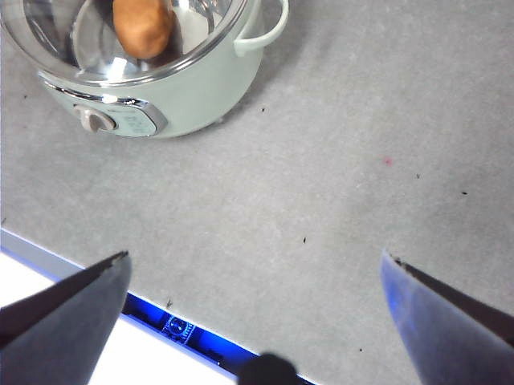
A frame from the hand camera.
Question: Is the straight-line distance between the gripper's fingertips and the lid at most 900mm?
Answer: yes

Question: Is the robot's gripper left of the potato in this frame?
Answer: no

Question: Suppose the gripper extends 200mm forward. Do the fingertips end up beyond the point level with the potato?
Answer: no

